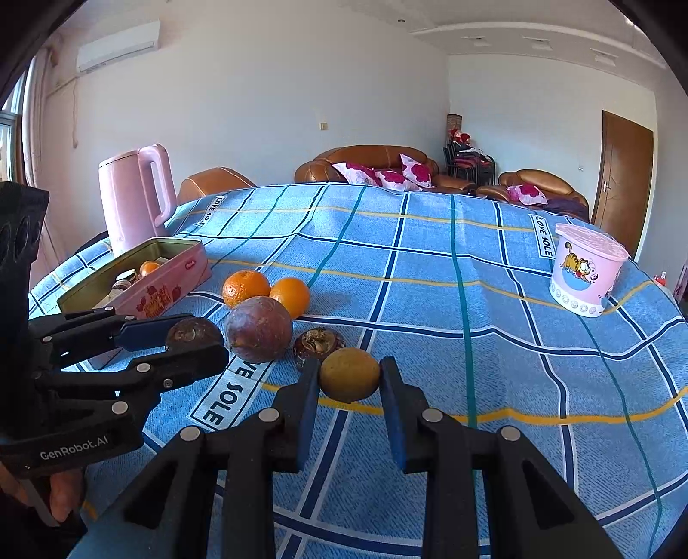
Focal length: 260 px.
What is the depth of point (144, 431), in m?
0.123
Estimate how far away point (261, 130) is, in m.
2.066
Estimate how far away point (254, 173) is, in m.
2.230
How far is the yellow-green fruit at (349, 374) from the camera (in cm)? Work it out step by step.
True size: about 2.4 cm
Edges: (349, 347), (349, 403)
Apparent size = 403 - 347 = 56 px
Depth = focal length * true size / apparent size = 260 * 2.4 / 56 = 11.1 cm
